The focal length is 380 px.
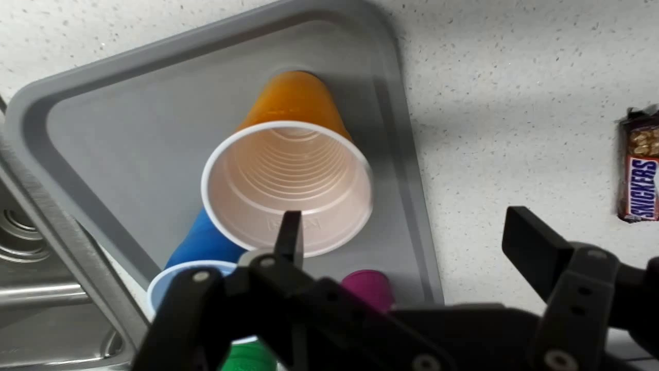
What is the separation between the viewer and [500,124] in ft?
1.06

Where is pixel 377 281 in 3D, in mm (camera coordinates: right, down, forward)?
(48, 109, 408)

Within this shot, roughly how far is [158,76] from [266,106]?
0.417 feet

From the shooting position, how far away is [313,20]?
0.856 feet

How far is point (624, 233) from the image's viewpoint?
1.354ft

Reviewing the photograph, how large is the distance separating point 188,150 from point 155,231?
105 millimetres

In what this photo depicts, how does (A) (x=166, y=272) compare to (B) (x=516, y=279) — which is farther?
(B) (x=516, y=279)

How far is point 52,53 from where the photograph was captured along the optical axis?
0.877ft

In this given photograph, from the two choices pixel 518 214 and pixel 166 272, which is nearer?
pixel 518 214

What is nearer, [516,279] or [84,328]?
[516,279]

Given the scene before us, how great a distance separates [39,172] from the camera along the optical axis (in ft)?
1.00

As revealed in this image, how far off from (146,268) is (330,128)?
307mm

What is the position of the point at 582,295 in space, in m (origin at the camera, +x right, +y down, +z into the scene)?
(0.058, 0.026, 0.087)

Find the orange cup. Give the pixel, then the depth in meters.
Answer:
(287, 186), 0.261 meters

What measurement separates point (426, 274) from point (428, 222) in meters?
0.08

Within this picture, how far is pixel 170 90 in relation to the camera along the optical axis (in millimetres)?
287

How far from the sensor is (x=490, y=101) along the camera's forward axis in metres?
0.31

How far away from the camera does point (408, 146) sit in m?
0.31
